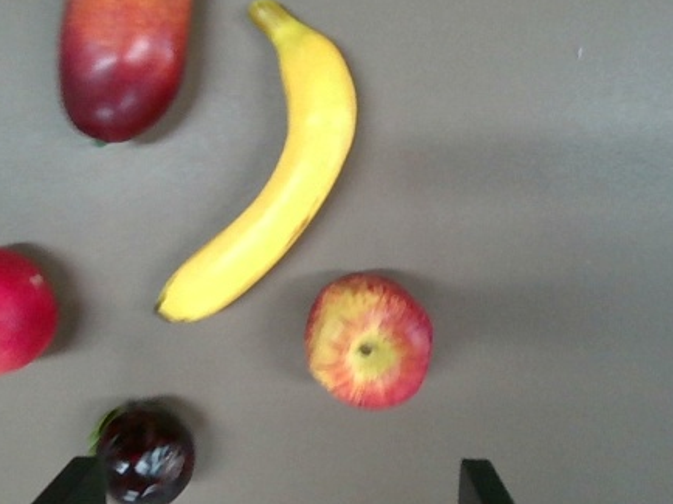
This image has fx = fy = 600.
1. Hey, how wide's the apple at (x=368, y=331)?
[A] 142 millimeters
[B] 33 millimeters
[C] 16 millimeters
[D] 69 millimeters
[D]
2. In the actual world, the apple at (x=368, y=331) is how far from the banana at (x=247, y=248)?
[A] 80 millimeters
[B] 146 millimeters
[A]
3. distance from camera to the apple at (x=368, y=331)?
[A] 150 millimeters
[B] 312 millimeters
[B]
